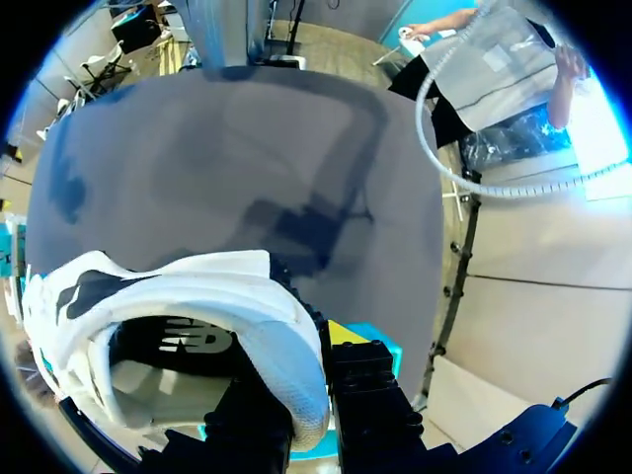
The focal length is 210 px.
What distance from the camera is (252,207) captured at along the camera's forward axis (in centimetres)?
40.2

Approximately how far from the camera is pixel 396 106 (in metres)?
0.491

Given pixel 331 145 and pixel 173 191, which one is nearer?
pixel 173 191

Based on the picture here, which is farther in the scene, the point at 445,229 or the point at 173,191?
the point at 445,229

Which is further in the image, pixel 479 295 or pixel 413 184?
pixel 479 295

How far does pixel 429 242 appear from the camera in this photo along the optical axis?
0.492m

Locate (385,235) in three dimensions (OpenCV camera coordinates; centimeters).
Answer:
(16.4, -1.5, 46.2)

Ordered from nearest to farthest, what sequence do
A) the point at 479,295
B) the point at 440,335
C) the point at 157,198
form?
1. the point at 157,198
2. the point at 479,295
3. the point at 440,335

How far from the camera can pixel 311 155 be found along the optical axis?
431mm

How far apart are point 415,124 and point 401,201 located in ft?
0.883

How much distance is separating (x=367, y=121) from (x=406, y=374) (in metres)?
0.707

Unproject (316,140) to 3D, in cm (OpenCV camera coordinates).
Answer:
(0.5, -22.9, 43.4)

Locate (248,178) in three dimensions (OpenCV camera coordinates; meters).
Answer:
(-0.135, -0.131, 0.401)

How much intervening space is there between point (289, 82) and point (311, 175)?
27.9 centimetres

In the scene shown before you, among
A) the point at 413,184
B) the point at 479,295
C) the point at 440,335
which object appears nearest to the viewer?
the point at 413,184

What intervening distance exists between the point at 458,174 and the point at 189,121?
2.042 meters

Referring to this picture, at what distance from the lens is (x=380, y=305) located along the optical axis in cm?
45.5

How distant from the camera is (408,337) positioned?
1.549 feet

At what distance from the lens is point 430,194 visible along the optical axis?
1.638 ft

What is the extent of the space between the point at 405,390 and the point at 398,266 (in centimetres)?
40.3

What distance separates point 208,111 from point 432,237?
0.651 metres

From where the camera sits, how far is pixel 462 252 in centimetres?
142.3

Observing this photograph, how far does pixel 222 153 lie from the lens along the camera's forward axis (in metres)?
0.390
